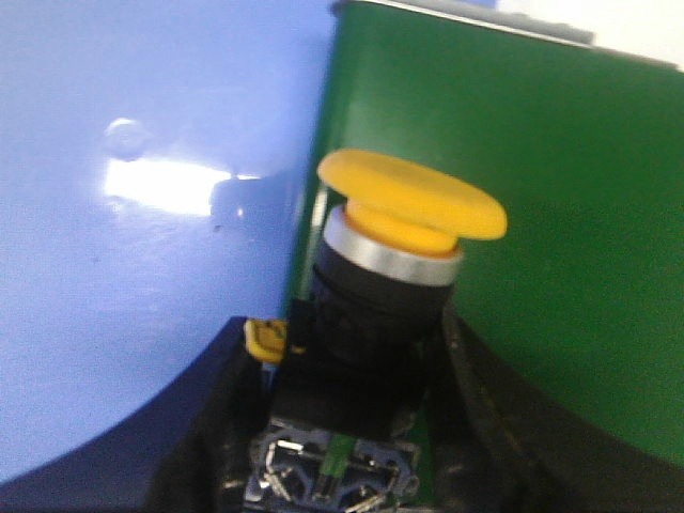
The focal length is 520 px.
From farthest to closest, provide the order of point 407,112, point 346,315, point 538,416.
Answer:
point 407,112
point 346,315
point 538,416

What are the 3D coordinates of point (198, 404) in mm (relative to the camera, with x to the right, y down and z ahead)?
(-23, 27, 83)

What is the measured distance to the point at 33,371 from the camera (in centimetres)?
21.1

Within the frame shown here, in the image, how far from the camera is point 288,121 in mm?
219

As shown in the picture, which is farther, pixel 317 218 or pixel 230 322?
pixel 317 218

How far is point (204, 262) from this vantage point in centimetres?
21.8

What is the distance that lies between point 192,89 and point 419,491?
0.168m

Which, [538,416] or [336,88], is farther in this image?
[336,88]

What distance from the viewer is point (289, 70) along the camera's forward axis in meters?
0.218

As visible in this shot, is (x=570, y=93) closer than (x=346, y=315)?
No

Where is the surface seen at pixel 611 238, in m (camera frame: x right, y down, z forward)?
(0.087, 0.002, 0.172)

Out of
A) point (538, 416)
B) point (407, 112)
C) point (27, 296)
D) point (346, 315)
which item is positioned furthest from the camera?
point (27, 296)

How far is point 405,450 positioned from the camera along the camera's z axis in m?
0.117

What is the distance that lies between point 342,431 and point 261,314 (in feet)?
0.392

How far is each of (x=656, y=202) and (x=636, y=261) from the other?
0.067 ft

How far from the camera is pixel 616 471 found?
0.214ft

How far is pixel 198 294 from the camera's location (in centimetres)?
21.8

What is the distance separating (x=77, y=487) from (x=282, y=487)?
62mm

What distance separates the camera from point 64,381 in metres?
0.213

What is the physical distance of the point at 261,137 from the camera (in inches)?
8.61

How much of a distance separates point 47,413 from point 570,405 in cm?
19.8

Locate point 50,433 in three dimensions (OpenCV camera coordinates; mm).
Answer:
(-118, 81, 213)

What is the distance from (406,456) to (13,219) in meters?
0.178
